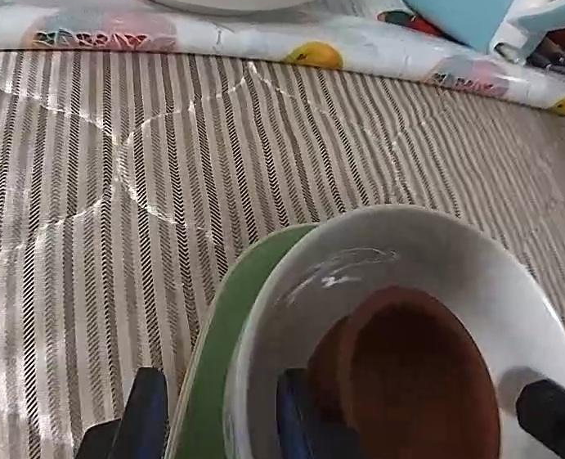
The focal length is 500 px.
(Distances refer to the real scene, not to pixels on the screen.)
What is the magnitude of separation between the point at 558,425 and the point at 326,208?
14.8 cm

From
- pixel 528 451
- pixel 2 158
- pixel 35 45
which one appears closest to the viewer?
pixel 528 451

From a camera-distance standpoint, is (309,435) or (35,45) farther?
(35,45)

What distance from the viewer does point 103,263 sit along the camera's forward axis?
0.192m

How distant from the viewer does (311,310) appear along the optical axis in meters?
0.146

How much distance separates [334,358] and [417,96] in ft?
0.823

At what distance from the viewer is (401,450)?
135 millimetres

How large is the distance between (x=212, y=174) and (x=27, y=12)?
0.438ft

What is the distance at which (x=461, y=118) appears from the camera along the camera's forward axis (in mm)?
331

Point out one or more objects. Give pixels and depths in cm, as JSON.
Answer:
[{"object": "small brown dish", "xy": [426, 400], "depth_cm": 14.5}, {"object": "fruit-print mat", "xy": [148, 40], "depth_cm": 24.8}, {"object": "white bowl", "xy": [442, 261], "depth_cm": 16.2}]

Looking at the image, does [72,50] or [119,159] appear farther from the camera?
[72,50]

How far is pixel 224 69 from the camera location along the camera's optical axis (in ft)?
0.895

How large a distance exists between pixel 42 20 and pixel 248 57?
11.7 centimetres

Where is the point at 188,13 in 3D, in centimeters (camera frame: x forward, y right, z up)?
(26.3, -5.0, 12.3)

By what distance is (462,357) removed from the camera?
14.8cm

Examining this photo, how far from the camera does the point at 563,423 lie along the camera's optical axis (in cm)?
13.3

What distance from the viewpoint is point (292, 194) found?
9.57 inches

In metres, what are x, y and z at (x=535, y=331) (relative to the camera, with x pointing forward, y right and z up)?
(0.157, 0.089, -0.034)
